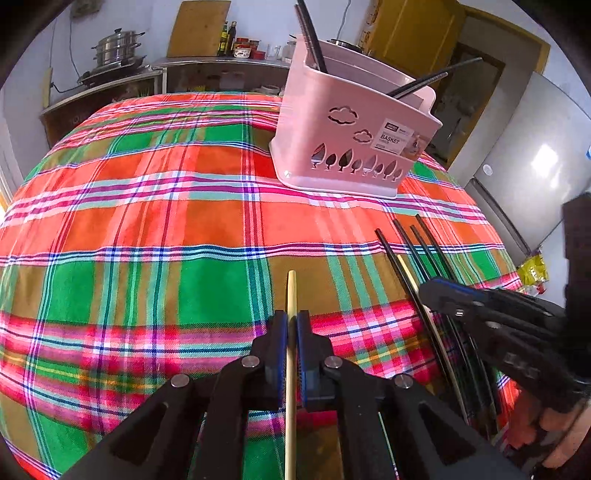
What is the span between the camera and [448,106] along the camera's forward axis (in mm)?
2333

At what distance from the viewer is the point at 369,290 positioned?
0.155 m

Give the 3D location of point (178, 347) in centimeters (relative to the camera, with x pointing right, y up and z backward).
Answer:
(-6.1, -4.7, -10.4)

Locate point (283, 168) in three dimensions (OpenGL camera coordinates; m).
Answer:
(-0.009, 0.085, -0.205)

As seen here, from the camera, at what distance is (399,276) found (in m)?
0.168

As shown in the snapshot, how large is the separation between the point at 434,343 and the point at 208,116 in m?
0.352

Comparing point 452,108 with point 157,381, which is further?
point 452,108

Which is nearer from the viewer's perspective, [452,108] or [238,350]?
[238,350]

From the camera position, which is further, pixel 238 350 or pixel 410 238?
pixel 410 238

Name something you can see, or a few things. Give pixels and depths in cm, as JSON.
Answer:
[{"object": "pink basket", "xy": [351, 147], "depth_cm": 18.0}]

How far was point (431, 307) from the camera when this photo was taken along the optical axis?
0.140 meters

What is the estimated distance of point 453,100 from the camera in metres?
2.236

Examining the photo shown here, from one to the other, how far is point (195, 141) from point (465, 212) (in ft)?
1.287

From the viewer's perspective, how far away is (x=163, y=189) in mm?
160

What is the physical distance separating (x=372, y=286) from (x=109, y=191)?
23.4cm

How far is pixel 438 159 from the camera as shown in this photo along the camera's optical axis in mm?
2898

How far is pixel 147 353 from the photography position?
0.315ft

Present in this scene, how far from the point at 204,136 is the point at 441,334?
30.2 centimetres
